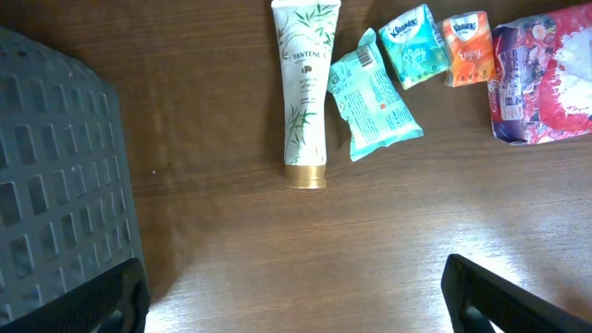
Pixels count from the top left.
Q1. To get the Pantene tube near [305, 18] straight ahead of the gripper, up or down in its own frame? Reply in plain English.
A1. In the tool frame, the vertical direction toward the Pantene tube near [305, 18] is up.

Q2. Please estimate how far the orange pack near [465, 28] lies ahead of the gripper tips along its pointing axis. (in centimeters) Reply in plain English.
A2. The axial distance from the jaws to the orange pack near [465, 28] is 29.1 cm.

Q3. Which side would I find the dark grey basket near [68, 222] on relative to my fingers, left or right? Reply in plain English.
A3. The dark grey basket near [68, 222] lies to the gripper's left.

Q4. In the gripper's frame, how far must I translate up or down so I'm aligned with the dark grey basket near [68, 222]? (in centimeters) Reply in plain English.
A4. In the end effector's frame, the vertical correction needed to align with the dark grey basket near [68, 222] is 7.5 cm down.

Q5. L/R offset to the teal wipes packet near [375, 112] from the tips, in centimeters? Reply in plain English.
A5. Lining my fingers up with the teal wipes packet near [375, 112] takes a sideways move of 8.5 cm right.

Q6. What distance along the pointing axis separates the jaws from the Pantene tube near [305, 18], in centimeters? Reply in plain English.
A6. In the pointing direction, the distance still to close between the jaws and the Pantene tube near [305, 18] is 29.6 cm.

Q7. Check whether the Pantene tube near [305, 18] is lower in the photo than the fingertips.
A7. No.

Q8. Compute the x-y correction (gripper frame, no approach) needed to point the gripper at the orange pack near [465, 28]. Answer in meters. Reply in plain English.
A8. To line the gripper up with the orange pack near [465, 28] in its own frame, it should move 0.186 m right and 0.065 m up.

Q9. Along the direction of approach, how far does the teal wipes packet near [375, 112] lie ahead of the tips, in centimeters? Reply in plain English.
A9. The fingertips would draw level with the teal wipes packet near [375, 112] after a forward move of 25.0 cm.

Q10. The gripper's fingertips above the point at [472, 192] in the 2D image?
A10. No.

